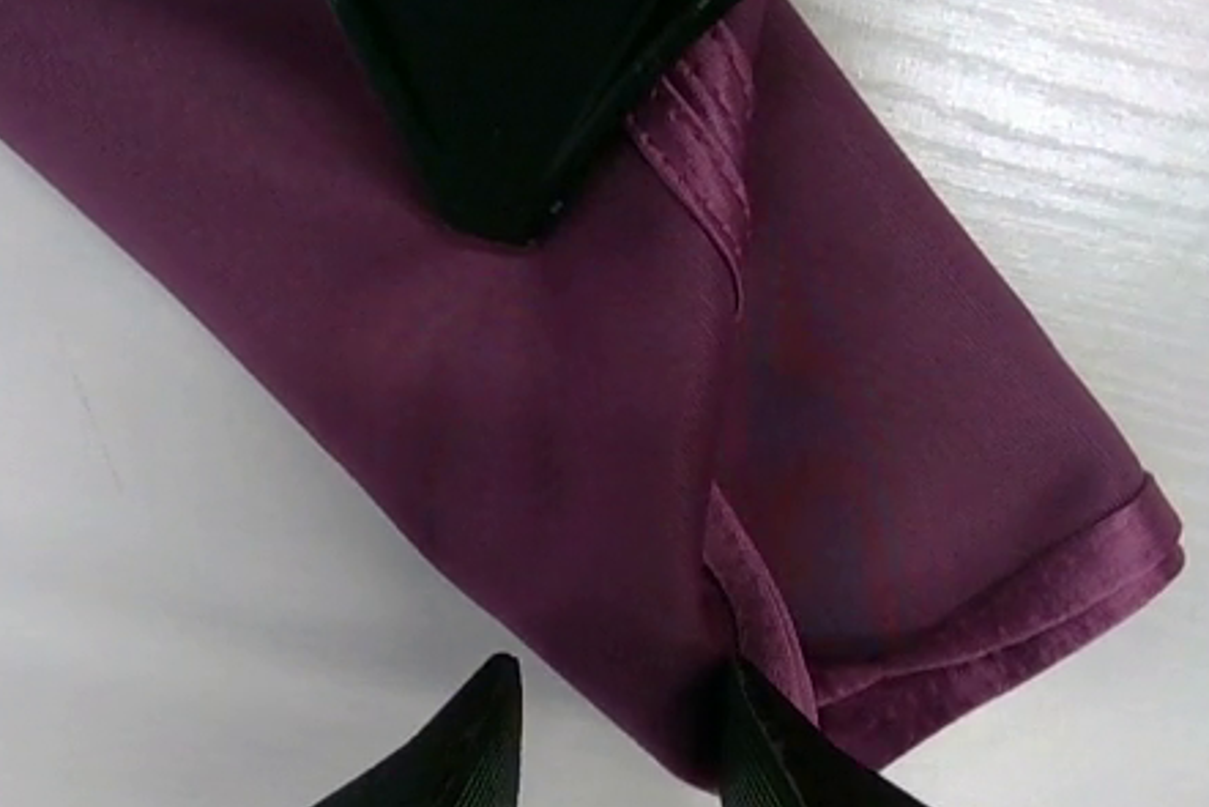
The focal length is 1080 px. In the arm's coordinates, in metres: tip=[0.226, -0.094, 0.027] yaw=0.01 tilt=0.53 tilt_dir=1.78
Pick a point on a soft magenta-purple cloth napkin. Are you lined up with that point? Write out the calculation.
Soft magenta-purple cloth napkin: at (756, 414)
Going straight down, the gripper lands at: (650, 665)
Gap right in the image ≈ 0.013 m
Gap up in the image ≈ 0.036 m
Image right, in the arm's axes = (cos(yaw), sin(yaw)) = (cos(0.01), sin(0.01)) = (1.000, 0.010)
Image up, in the arm's axes = (-sin(yaw), cos(yaw)) = (-0.010, 1.000)
Move = gap right × image right + gap up × image up = 0.013 × (1.000, 0.010) + 0.036 × (-0.010, 1.000) = (0.013, 0.036) m
Goal = tip + move = (0.226, -0.094) + (0.013, 0.036) = (0.239, -0.058) m
Length of the move = √(0.013² + 0.036²) = 0.038 m
Lined up (within 0.02 m)? 0.038 ≥ 0.02, so no
